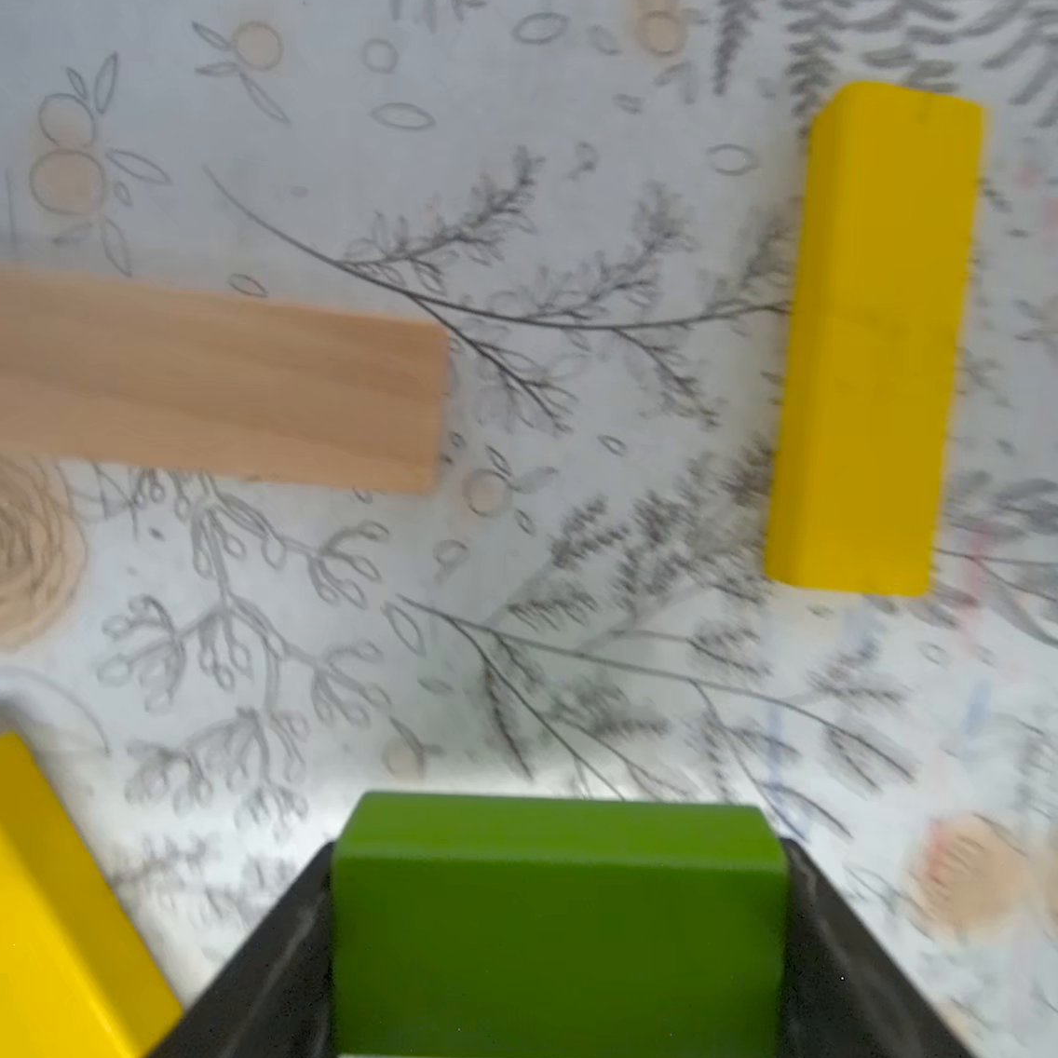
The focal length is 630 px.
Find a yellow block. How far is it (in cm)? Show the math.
Pixel: (874, 336)
Edges: (788, 329), (959, 349)
Apparent span = √((959 - 788)² + (349 - 329)²) = 172 px
Actual span ≈ 3.2 cm
Distance = focal length × actual span / apparent span = 630 × 3.2 / 172 = 11.7 cm
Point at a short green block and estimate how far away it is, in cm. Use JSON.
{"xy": [559, 928], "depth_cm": 7.8}
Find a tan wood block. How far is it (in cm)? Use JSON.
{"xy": [165, 373], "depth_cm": 10.7}
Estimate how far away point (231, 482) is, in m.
0.12
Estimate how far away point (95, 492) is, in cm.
11.9
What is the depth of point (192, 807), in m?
0.13
